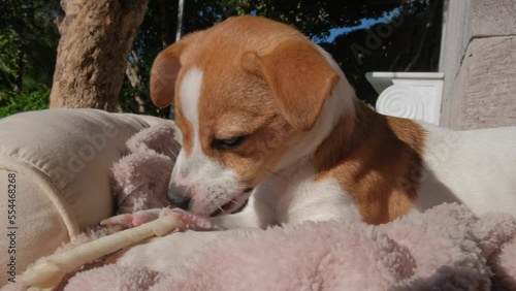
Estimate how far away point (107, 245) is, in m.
0.32
